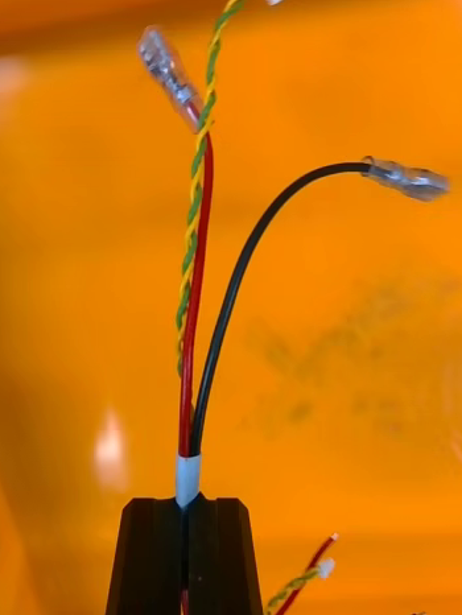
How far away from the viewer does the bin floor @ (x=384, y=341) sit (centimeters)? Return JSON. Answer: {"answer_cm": 21}
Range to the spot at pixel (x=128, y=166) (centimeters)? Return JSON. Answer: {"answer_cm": 18}
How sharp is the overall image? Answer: Somewhat soft and slightly blurry.
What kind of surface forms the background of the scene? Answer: The background is a smooth, somewhat shiny orange surface with some faint dark smudges.
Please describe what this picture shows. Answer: A black gripper holds a bundle of wires by a white sleeve, with a red wire, a black wire and a twisted green and yellow pair extending upward, while the ends of other wires are visible near the bottom.
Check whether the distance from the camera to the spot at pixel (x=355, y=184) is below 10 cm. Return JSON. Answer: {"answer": false}
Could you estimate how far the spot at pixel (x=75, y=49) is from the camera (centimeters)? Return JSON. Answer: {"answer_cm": 16}
